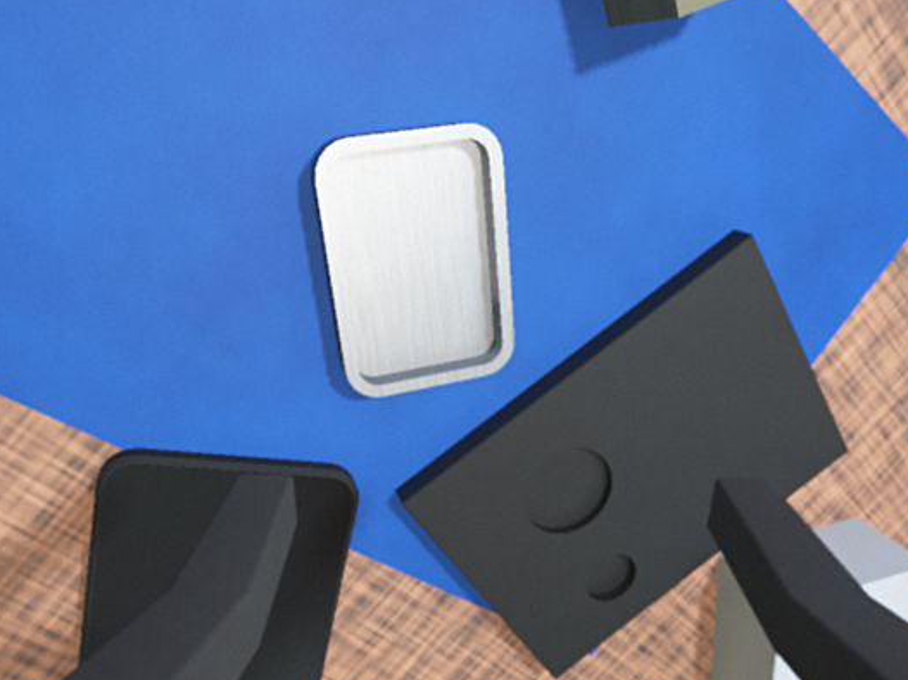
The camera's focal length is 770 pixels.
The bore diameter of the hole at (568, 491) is 0.033 metres.
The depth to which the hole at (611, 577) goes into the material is 0.005 metres.
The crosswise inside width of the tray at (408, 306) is 0.045 metres.
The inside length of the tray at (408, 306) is 0.066 metres.
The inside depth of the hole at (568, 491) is 0.004 metres.
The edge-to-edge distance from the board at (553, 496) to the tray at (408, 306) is 0.018 metres.
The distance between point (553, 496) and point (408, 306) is 0.086 metres.
